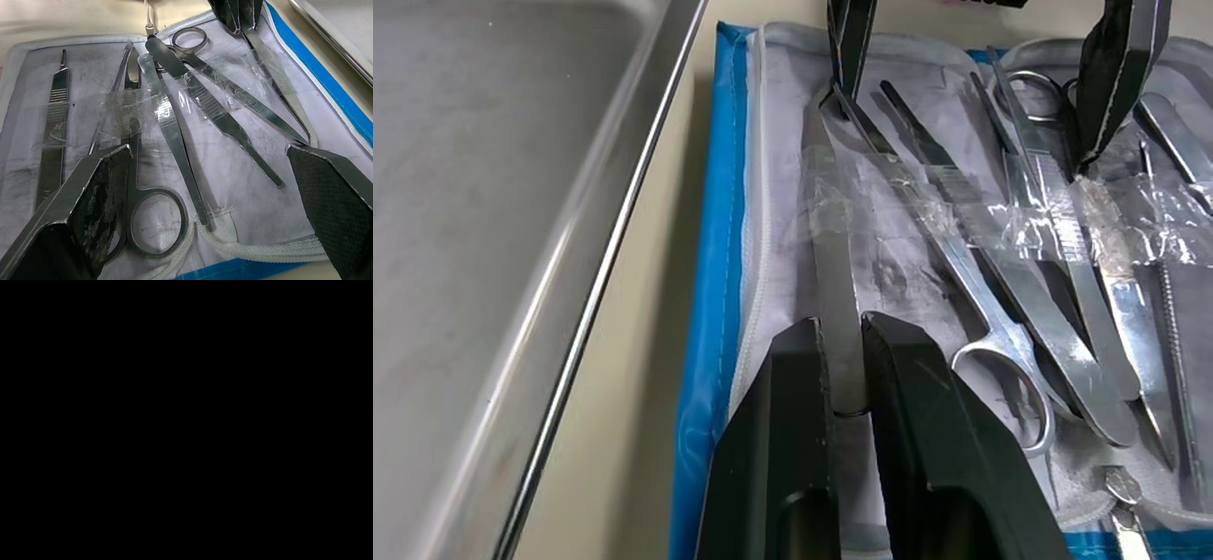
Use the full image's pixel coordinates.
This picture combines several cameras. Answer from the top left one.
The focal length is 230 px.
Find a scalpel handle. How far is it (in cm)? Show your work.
Pixel: (55, 116)
Edge pixels: (44, 129), (66, 132)
Apparent size = √((66 - 44)² + (132 - 129)²) = 22 px
Real size ≈ 1.1 cm
Depth = focal length · real size / apparent size = 230 · 1.1 / 22 = 11.5 cm
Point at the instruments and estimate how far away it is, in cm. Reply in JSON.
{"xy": [175, 134], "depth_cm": 11.7}
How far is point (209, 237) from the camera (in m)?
0.089
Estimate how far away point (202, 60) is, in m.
0.158
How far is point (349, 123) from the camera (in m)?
0.110
